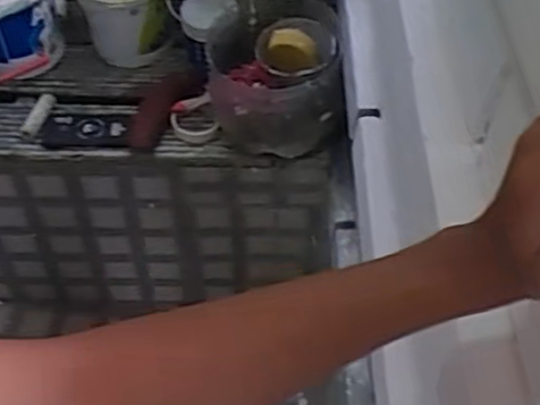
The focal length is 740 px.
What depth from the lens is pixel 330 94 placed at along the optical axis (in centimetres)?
121.0

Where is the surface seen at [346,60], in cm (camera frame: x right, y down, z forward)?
(13.0, -24.0, 124.1)

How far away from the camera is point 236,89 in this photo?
4.013 feet

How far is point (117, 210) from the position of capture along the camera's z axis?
1455 millimetres

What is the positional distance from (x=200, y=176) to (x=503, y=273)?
104.3 centimetres

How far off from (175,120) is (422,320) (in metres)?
1.003

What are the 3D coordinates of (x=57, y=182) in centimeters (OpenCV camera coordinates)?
(-38.8, -3.8, 135.3)

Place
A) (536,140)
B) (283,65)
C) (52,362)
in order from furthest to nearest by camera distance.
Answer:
(283,65), (52,362), (536,140)

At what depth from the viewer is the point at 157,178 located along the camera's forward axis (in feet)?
4.534

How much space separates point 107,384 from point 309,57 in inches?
37.52

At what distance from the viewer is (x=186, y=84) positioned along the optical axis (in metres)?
1.423

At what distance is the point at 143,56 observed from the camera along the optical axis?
1424 mm

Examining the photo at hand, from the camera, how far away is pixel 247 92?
1223 mm

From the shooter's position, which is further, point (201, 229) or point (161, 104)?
point (201, 229)

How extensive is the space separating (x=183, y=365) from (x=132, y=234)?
44.11 inches

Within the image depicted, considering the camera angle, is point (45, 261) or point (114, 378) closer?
point (114, 378)

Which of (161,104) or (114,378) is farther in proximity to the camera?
(161,104)

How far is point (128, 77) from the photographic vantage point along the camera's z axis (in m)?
1.437

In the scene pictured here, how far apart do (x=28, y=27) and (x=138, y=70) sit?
0.721ft

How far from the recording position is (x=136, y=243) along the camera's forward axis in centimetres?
152.7

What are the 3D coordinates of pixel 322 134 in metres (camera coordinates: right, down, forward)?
(0.093, -0.120, 1.295)

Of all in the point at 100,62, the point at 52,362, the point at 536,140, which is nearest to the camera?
the point at 536,140

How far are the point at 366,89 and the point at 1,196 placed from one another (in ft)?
2.314
